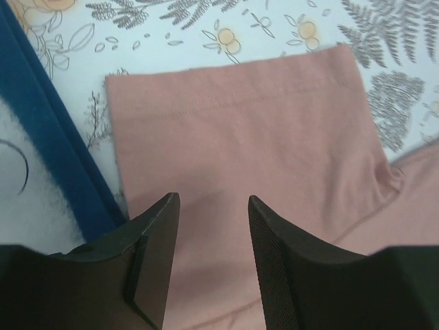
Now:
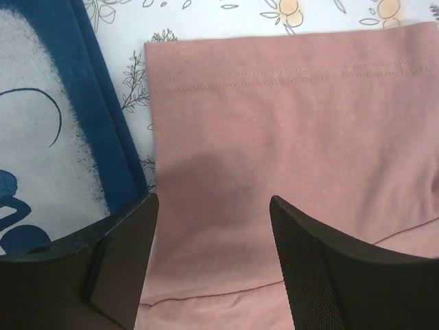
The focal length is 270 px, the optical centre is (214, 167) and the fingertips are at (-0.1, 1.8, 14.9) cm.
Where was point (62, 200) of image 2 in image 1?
[38, 246]
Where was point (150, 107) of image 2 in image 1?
[115, 142]
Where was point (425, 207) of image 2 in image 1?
[376, 195]
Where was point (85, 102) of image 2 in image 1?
[50, 146]
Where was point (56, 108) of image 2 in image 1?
[21, 156]
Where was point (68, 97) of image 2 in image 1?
[33, 143]
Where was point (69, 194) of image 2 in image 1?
[45, 239]
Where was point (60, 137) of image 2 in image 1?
[28, 184]
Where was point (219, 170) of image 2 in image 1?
[189, 191]
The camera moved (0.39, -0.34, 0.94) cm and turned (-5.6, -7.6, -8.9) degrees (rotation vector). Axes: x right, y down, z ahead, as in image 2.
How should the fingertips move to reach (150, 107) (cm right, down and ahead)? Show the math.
In image 1: (115, 142)
Lens distortion: small
Corrected for the turn = (115, 142) rotated by (5.6, 7.6, 8.9) degrees = (159, 105)
Shift in x = 159 − 150 = 9 px, too small to triangulate
Estimated depth ≈ 16.0 cm
Right of the camera = (x − centre x) × depth ÷ focal length = (150 − 214) × 16.0 ÷ 270 = -3.8 cm
Down from the camera = (y − centre y) × depth ÷ focal length = (107 − 167) × 16.0 ÷ 270 = -3.6 cm
Offset = (right, down, depth) − fingertips = (-3.8, -3.6, 16.0) − (-0.1, 1.8, 14.9) = (-3.7, -5.4, 1.1) cm
Is that point where the fingertips would close? no
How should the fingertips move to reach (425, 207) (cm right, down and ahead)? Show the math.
In image 1: (376, 195)
Lens distortion: small
Corrected for the turn = (376, 195) rotated by (5.6, 7.6, 8.9) degrees = (422, 200)
Shift in y = 200 − 207 = -7 px, too small to triangulate
Estimated depth ≈ 17.9 cm
Right of the camera ≈ 14.3 cm
Down from the camera ≈ 2.7 cm
Offset = (right, down, depth) − fingertips = (14.3, 2.7, 17.9) − (-0.1, 1.8, 14.9) = (14.4, 0.9, 3.0) cm
Is that point where the fingertips would close? no
